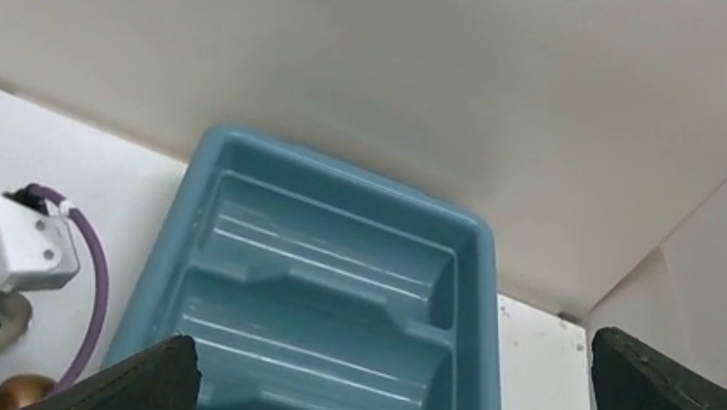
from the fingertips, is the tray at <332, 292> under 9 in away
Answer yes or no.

No.

